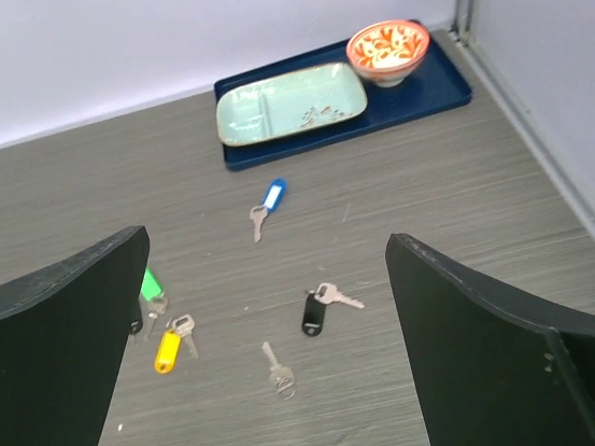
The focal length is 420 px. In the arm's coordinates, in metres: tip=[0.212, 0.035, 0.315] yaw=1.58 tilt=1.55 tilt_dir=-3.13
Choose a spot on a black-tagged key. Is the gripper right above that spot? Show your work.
Black-tagged key: at (313, 311)
Going straight down, the gripper lands at: (351, 415)
Error right in the image: about -0.028 m
Error up in the image: about 0.100 m
Image right, in the arm's axes = (cos(yaw), sin(yaw)) = (cos(1.58), sin(1.58)) = (-0.009, 1.000)
Image up, in the arm's axes = (-sin(yaw), cos(yaw)) = (-1.000, -0.009)
Move = error right * image right + error up * image up = -0.028 * (-0.009, 1.000) + 0.100 * (-1.000, -0.009) = (-0.100, -0.029) m
New position = tip + move = (0.212, 0.035) + (-0.100, -0.029) = (0.112, 0.006) m
Distance to move = sqrt((-0.100)^2 + (-0.029)^2) = 0.104 m
Lined up (within 0.02 m)? 0.104 >= 0.02, so no
